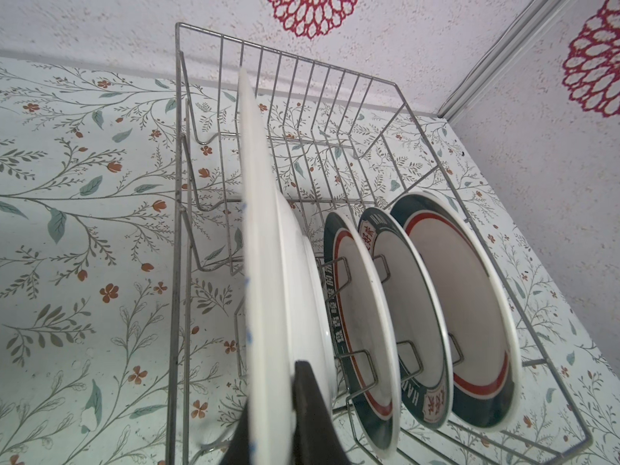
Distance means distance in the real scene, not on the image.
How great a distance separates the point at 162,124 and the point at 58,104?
0.124 metres

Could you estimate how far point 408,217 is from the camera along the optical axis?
29.1 centimetres

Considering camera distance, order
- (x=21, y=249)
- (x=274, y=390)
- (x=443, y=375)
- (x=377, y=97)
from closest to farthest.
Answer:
(x=274, y=390) < (x=443, y=375) < (x=21, y=249) < (x=377, y=97)

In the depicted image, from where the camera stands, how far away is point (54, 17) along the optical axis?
325 mm

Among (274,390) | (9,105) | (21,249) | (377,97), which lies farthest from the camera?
(377,97)

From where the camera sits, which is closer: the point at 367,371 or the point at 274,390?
the point at 274,390

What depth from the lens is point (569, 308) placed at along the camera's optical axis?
1.677 feet

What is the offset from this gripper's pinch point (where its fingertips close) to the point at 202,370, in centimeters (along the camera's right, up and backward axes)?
(-9.5, -7.6, -14.9)

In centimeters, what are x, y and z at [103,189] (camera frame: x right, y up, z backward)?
(-24.0, 4.7, -27.9)

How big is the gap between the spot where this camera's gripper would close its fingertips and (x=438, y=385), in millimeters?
163

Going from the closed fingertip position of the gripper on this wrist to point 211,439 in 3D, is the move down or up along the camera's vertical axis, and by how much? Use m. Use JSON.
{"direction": "down", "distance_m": 0.121}

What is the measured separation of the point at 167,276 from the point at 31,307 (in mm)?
112

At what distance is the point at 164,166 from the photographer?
32.4 centimetres

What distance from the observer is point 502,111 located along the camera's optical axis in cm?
63.7

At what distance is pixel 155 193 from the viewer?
302 mm

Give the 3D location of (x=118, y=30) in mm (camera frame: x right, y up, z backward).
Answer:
(-292, 287, -362)

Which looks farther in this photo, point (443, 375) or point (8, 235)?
point (8, 235)

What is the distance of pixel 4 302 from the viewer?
20.4 cm

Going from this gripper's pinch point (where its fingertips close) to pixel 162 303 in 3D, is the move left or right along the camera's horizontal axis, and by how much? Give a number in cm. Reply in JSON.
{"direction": "left", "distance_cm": 14.2}

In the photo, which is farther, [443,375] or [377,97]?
[377,97]

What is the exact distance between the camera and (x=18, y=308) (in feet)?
0.675

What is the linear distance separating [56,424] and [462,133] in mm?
888

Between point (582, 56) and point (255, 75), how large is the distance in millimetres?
609

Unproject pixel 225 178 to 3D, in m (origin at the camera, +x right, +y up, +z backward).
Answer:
(-0.119, 0.071, -0.354)

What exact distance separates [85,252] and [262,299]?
0.277 m

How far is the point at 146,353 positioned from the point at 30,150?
26.0cm

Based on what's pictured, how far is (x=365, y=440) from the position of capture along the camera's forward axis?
27.4 cm
